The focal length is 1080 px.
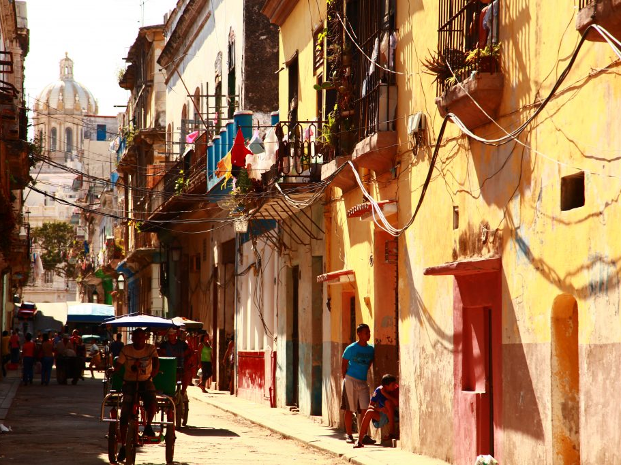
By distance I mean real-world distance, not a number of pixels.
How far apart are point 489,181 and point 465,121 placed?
2.65 feet

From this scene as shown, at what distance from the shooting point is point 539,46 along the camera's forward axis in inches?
411

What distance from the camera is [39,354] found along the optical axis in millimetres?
33408

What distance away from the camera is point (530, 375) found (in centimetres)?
1050

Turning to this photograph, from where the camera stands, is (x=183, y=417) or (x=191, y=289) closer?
(x=183, y=417)

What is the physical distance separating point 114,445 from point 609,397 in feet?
20.4

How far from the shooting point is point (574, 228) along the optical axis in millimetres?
9603

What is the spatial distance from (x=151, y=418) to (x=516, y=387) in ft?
14.9

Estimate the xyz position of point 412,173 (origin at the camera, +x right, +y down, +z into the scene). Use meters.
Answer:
(1.35, -0.79, 14.36)

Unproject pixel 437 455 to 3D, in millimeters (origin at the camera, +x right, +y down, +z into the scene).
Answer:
(1527, 2670, 12910)

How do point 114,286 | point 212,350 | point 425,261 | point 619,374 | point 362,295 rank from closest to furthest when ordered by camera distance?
1. point 619,374
2. point 425,261
3. point 362,295
4. point 212,350
5. point 114,286

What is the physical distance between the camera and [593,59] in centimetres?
921

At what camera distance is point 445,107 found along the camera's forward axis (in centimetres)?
1217

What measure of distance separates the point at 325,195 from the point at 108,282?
51.1 metres

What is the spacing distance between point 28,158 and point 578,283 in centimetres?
1945

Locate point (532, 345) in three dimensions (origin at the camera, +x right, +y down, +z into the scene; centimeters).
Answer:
(216, 110, 1050)

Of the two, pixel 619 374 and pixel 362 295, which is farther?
pixel 362 295

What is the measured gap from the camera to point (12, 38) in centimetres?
3933

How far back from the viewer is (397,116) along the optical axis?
14978 mm

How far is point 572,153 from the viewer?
31.7 feet

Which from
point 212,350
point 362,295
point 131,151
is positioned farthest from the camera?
point 131,151

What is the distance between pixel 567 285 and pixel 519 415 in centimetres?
171

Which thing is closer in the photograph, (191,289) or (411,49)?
(411,49)
